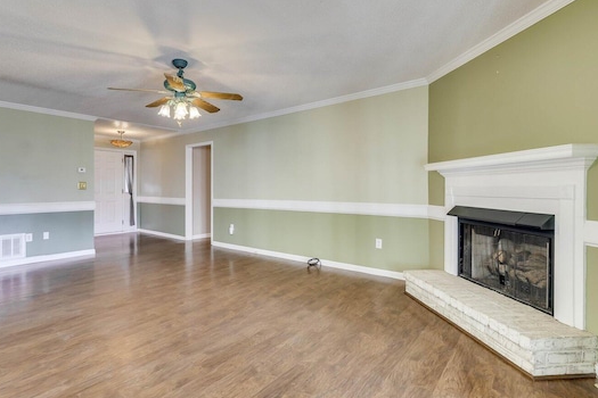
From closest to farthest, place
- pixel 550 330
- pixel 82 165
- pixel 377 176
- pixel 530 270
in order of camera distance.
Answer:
pixel 550 330 < pixel 530 270 < pixel 377 176 < pixel 82 165

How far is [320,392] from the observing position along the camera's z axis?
1777mm

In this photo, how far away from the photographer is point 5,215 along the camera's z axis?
428 cm

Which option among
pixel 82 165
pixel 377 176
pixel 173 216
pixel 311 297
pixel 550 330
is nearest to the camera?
pixel 550 330

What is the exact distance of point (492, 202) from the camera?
2.88 metres

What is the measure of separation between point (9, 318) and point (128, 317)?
1069 mm

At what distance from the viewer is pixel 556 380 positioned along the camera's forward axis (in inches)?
79.1

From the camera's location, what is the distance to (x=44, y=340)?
2.20 meters

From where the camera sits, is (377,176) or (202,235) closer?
(377,176)

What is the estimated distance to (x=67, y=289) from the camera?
336cm

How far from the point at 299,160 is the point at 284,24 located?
8.52ft

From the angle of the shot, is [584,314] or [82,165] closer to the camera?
[584,314]

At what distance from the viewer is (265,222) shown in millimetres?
5352

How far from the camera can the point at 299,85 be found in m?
3.85

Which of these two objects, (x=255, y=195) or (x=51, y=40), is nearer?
(x=51, y=40)

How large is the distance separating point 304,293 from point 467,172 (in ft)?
6.85

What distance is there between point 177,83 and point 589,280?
347cm

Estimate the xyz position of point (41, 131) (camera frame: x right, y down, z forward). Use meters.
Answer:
(-4.21, -1.11, 4.65)

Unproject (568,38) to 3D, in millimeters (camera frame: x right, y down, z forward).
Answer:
(1847, -1109, 2284)

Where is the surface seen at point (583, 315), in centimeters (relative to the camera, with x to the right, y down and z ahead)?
(186, 77, 216)

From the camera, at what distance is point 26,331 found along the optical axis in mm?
2321

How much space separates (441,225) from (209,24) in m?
3.12

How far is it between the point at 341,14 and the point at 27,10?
2287 mm
